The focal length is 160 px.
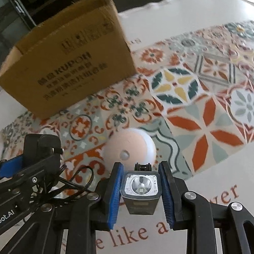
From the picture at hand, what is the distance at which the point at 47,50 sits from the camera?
18.9 cm

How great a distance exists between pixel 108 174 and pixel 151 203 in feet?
0.44

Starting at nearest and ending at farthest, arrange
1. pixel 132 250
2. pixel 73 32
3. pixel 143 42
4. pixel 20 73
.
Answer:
pixel 132 250 < pixel 73 32 < pixel 20 73 < pixel 143 42

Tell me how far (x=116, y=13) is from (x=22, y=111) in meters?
0.36

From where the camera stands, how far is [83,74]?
249 mm

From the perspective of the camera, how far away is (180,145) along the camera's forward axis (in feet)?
0.67

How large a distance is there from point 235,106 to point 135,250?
254mm

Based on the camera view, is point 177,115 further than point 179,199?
Yes

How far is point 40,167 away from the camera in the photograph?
12.6cm

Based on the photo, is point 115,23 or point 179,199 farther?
point 115,23

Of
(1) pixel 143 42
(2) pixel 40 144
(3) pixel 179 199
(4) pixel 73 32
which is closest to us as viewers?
(3) pixel 179 199

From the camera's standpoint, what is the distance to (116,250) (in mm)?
162

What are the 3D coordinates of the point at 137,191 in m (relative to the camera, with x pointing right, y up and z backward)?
(0.006, -0.039, -0.091)

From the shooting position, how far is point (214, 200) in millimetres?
157

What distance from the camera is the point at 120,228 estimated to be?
6.97 inches

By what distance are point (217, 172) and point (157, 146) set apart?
91 mm

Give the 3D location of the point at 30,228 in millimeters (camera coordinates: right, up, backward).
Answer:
(-46, -47, -51)

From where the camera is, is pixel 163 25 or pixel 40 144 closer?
pixel 40 144

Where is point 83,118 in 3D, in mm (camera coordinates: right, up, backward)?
(-80, 15, -281)

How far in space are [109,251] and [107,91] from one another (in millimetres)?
270

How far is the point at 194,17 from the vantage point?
1.132 feet

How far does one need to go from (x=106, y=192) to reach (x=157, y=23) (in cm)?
44.7

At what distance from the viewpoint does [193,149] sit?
0.640ft
